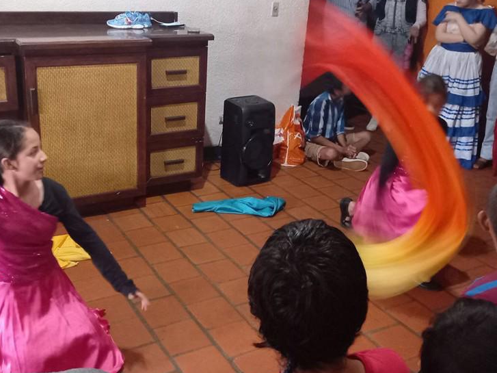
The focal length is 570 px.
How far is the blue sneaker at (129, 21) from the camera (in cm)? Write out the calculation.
Opposite edges: (106, 21), (151, 21)
True size across the view ≈ 30.2 cm
Size in the image = 151 - 106 = 45 px
Depth = focal length · true size / size in the image = 570 · 30.2 / 45 = 382.5 cm
